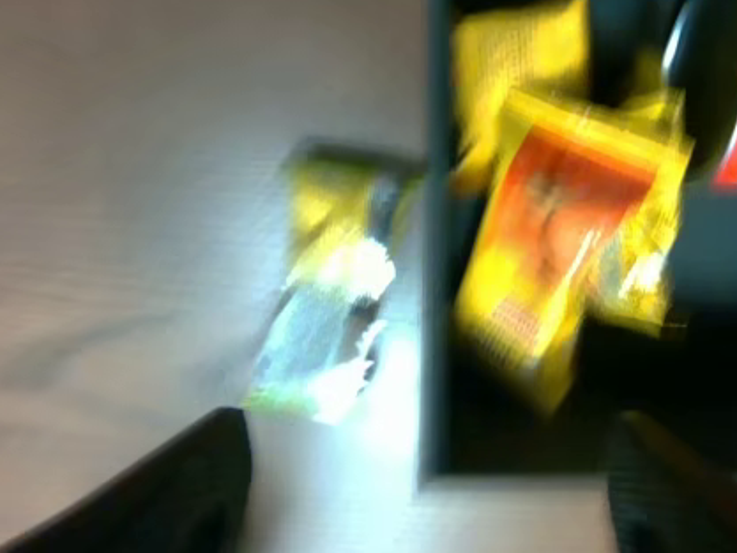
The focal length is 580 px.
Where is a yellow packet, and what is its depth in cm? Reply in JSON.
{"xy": [580, 161], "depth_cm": 19.5}
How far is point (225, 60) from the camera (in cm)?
22.9
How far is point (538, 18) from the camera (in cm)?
19.2
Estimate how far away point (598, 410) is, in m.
0.24
